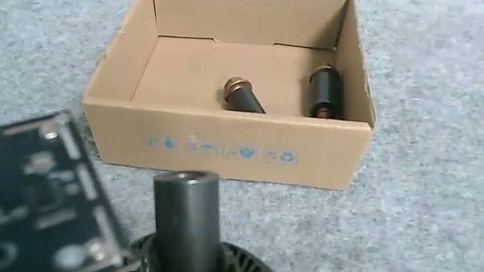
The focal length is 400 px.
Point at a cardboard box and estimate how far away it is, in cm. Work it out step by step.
Position in the image: (228, 149)
Edges: (95, 71), (369, 90)
Span in the image = √((369 - 95)² + (90 - 71)²) = 275 px
Physical span ≈ 15.5 cm
Depth = focal length × physical span / span in the image = 400 × 15.5 / 275 = 22.5 cm
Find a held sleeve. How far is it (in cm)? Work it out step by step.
Position in the image: (186, 225)
Edges: (155, 238), (220, 238)
Span in the image = 220 - 155 = 65 px
Physical span ≈ 1.9 cm
Depth = focal length × physical span / span in the image = 400 × 1.9 / 65 = 11.7 cm
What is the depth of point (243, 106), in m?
0.258
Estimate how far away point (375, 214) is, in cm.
22.3
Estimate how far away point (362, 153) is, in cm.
20.9
